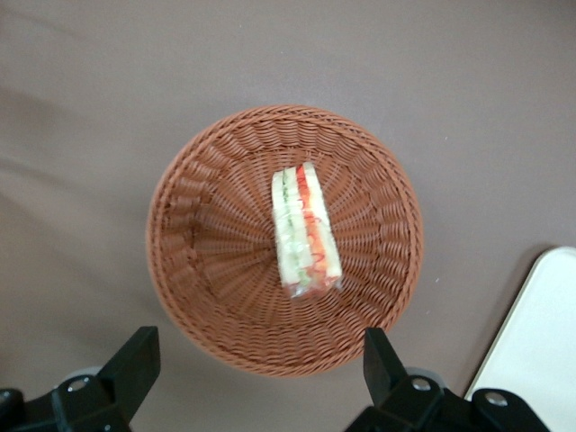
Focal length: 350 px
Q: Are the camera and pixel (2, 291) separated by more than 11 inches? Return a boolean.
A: True
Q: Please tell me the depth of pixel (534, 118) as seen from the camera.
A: 15.8 inches
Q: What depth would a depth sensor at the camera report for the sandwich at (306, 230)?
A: 12.5 inches
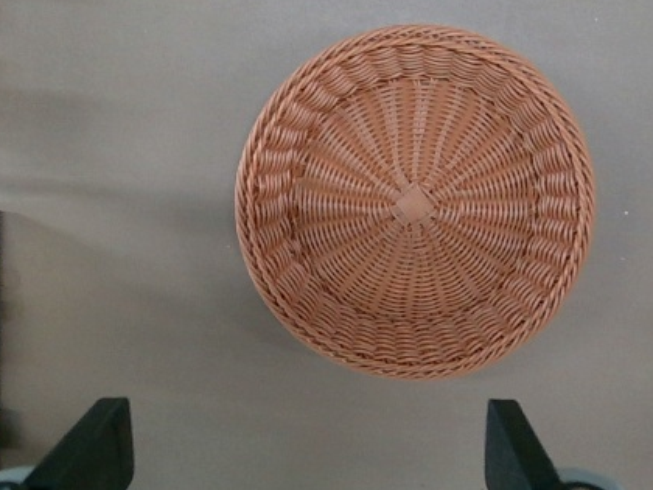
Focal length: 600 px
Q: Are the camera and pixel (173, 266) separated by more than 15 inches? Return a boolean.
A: True
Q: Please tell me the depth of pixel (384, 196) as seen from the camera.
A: 20.9 inches
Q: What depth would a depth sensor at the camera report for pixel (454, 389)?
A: 22.9 inches
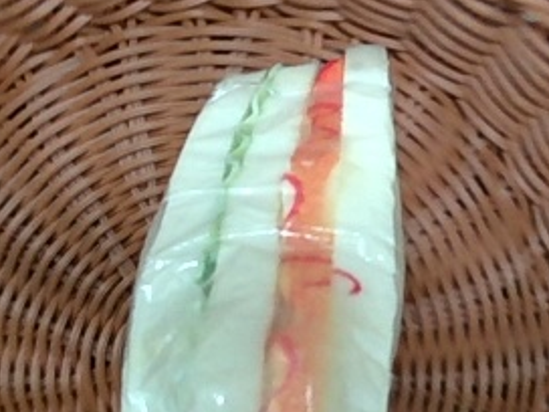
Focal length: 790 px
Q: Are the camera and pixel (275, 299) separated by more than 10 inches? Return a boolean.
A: False
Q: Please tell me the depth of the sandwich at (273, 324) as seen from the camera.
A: 5.7 inches
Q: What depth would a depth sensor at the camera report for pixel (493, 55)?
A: 8.5 inches
